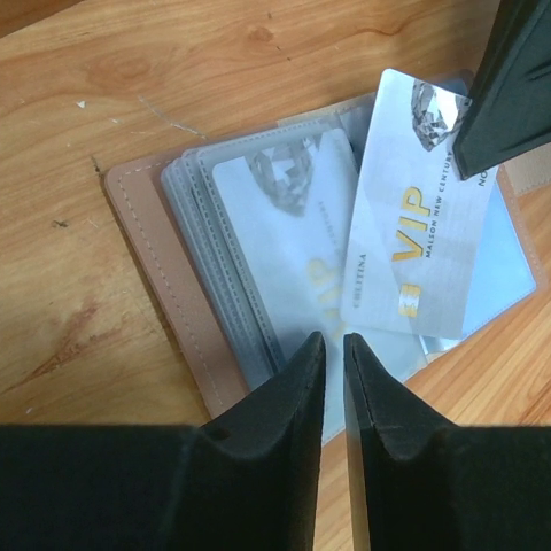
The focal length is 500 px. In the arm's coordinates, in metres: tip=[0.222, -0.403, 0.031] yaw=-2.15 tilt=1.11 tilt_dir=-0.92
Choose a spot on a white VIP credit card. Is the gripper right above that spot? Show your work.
White VIP credit card: at (420, 207)
Where the gripper would land: (296, 341)
Offset right in the picture ≈ 0.037 m
Offset up in the picture ≈ 0.048 m
Picture right, in the arm's axes = (cos(yaw), sin(yaw)) = (cos(-2.15), sin(-2.15)) = (-0.547, -0.837)
Picture up, in the arm's axes = (-sin(yaw), cos(yaw)) = (0.837, -0.547)
Move = offset right × picture right + offset up × picture up = 0.037 × (-0.547, -0.837) + 0.048 × (0.837, -0.547) = (0.020, -0.057) m
Target = tip + move = (0.222, -0.403) + (0.020, -0.057) = (0.242, -0.460) m
Length of the move = √(0.020² + (-0.057)²) = 0.060 m
Lined up (within 0.02 m)? 0.060 ≥ 0.02, so no
